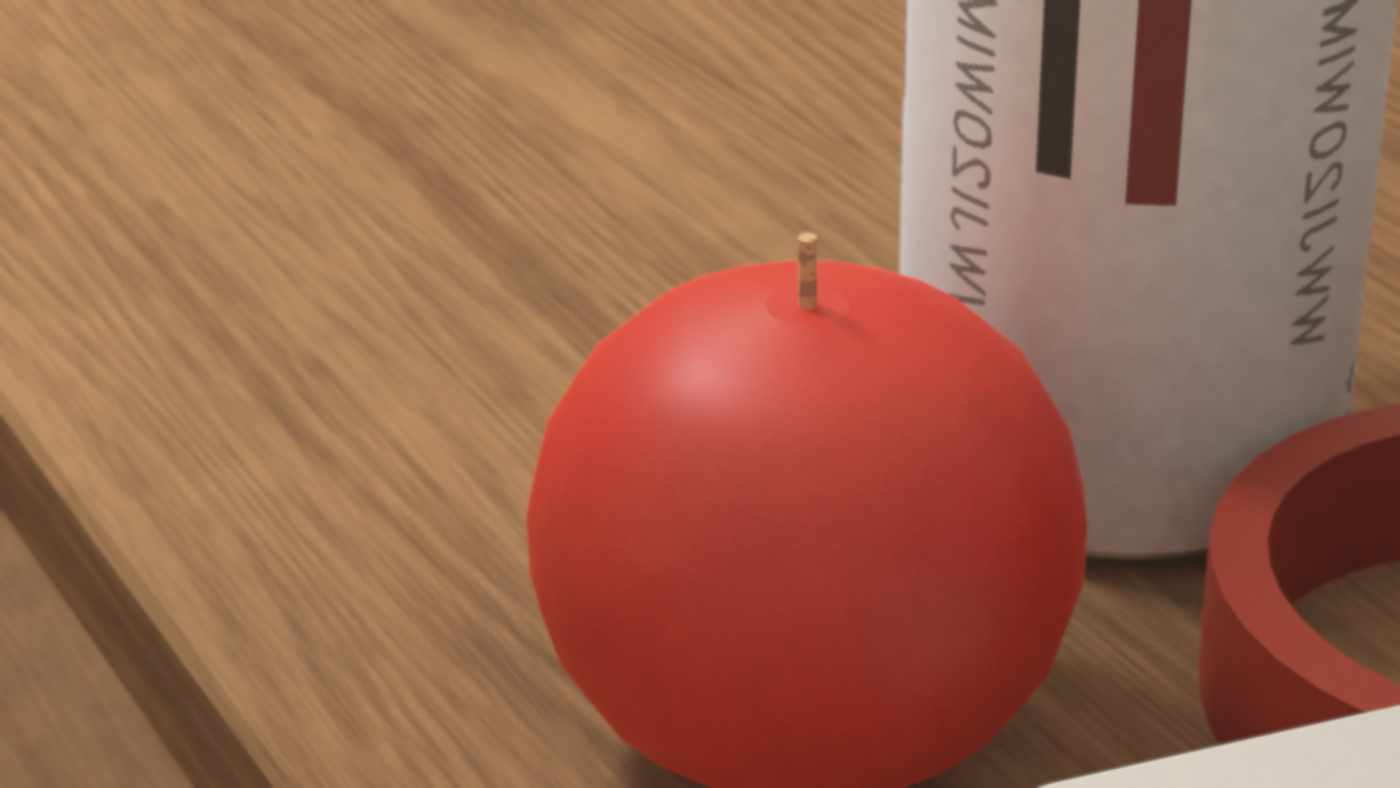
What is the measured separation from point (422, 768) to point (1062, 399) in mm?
112

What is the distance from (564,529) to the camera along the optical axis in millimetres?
398

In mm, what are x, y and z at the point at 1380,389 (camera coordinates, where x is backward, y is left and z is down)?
(-518, -118, -1)

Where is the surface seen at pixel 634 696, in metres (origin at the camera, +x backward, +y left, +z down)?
(-0.396, 0.009, 0.040)

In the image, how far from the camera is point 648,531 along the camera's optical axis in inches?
15.21

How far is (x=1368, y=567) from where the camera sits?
47.1 centimetres

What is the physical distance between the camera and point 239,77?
635mm

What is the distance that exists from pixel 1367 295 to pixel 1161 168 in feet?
0.42

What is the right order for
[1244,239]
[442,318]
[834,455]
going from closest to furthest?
[834,455] < [1244,239] < [442,318]

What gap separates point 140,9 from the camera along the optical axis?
0.67 metres

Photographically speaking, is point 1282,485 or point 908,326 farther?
point 1282,485

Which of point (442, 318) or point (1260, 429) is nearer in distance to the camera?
point (1260, 429)

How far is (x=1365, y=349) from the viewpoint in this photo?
0.53m

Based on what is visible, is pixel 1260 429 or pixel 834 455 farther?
pixel 1260 429

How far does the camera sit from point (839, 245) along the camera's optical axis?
56.6cm

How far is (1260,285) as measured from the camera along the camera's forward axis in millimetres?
446

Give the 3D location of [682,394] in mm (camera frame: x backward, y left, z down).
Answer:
(-391, 2, 0)

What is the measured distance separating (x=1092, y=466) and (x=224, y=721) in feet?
0.45

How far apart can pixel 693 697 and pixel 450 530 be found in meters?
0.10

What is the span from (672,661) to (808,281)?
53 millimetres

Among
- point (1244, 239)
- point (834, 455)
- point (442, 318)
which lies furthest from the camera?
point (442, 318)

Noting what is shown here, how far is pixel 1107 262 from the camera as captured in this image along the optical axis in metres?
0.44

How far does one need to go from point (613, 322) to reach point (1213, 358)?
5.17 inches
